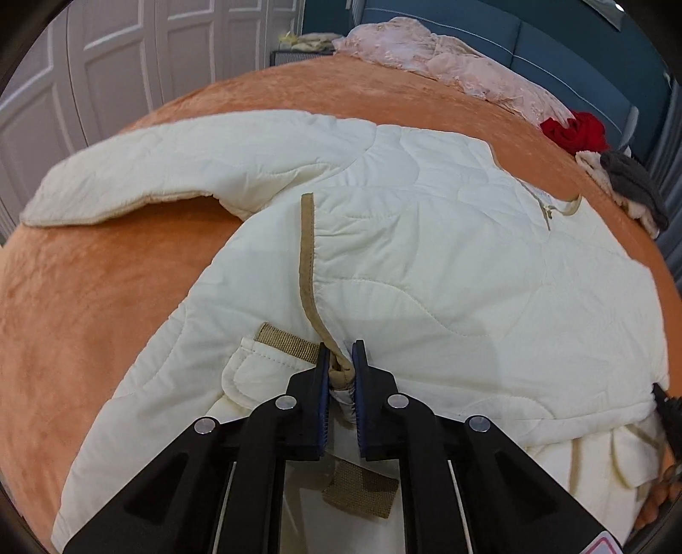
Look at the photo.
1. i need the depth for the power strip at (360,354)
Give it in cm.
There isn't a power strip in this view.
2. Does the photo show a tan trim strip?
yep
